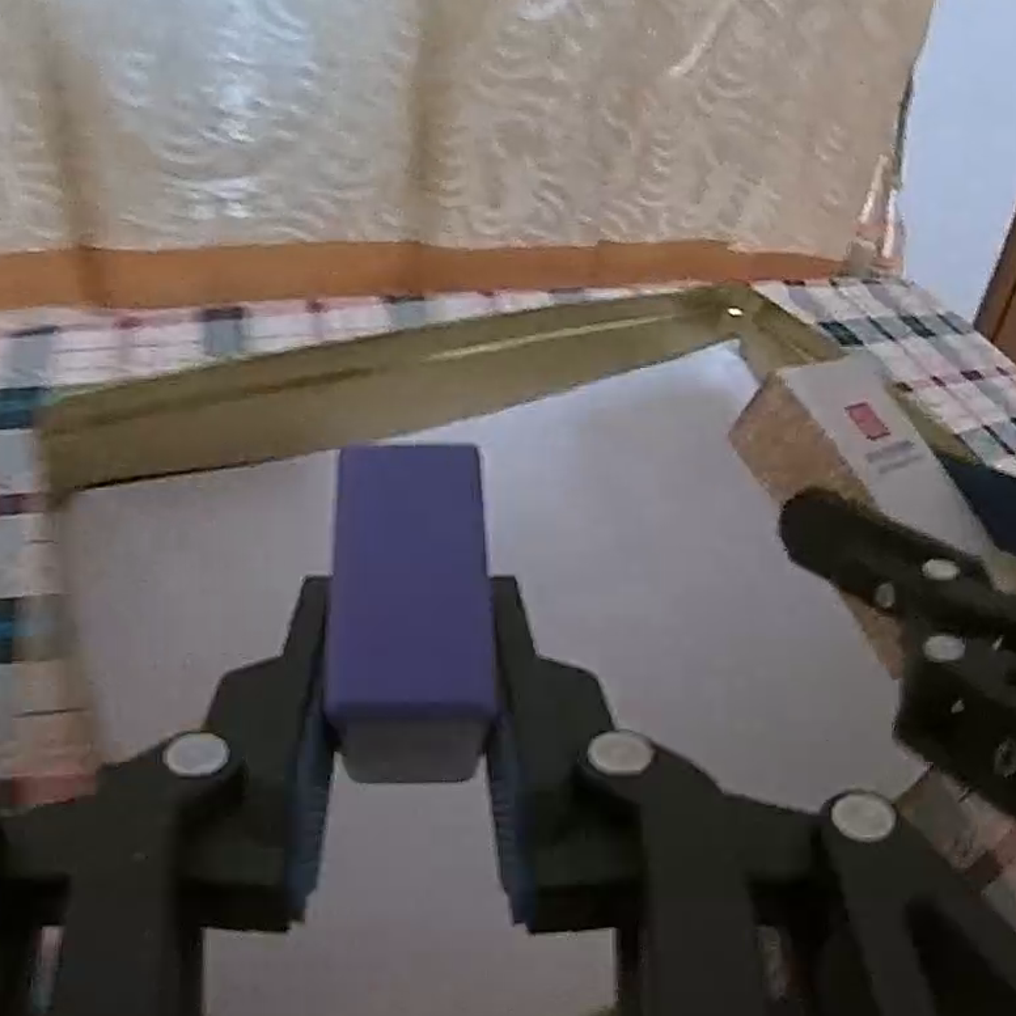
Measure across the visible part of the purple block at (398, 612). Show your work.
Actual size ≈ 1.9 cm
Edge pixels: (329, 612), (491, 612)
Size in pixels = 491 − 329 = 162 px
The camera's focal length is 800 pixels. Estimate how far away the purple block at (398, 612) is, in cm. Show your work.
Depth = focal length × actual size ÷ size in pixels = 800 × 1.9 ÷ 162 = 9.4 cm
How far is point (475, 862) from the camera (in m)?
0.16
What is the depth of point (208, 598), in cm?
21.4
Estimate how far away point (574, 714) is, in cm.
8.6
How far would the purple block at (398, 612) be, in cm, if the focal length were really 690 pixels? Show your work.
Depth = focal length × actual size ÷ size in pixels = 690 × 1.9 ÷ 162 = 8.1 cm
